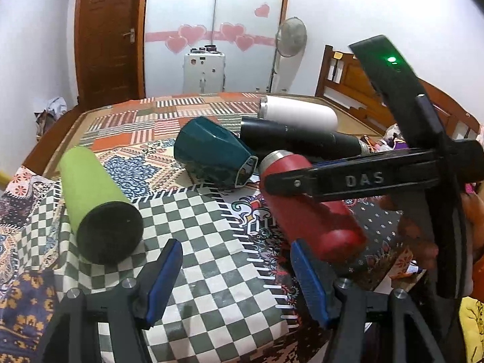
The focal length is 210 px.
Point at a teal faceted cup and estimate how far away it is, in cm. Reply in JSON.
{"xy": [214, 155], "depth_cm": 22.6}
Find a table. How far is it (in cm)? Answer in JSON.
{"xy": [204, 108], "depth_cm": 105.1}
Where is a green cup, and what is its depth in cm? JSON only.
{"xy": [96, 195], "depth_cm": 13.9}
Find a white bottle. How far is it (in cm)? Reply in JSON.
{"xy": [297, 113], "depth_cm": 31.3}
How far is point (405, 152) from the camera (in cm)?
9.1
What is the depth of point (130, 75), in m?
2.06
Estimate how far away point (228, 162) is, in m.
0.22
